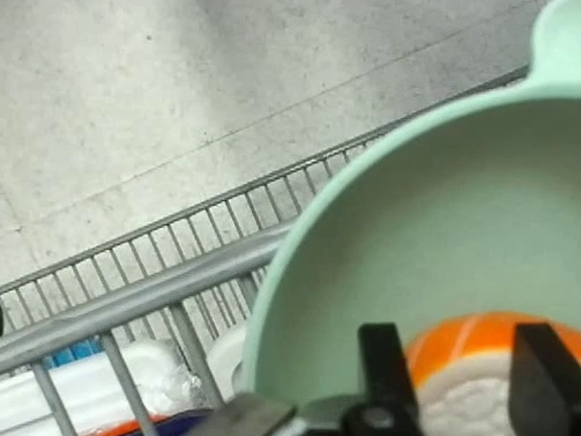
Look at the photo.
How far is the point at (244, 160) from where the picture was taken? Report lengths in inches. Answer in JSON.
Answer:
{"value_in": 36.3}
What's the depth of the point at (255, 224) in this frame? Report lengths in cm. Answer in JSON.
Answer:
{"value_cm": 92.4}
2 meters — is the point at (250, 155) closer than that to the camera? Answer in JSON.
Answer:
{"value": true}
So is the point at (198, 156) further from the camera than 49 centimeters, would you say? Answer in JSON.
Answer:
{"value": true}
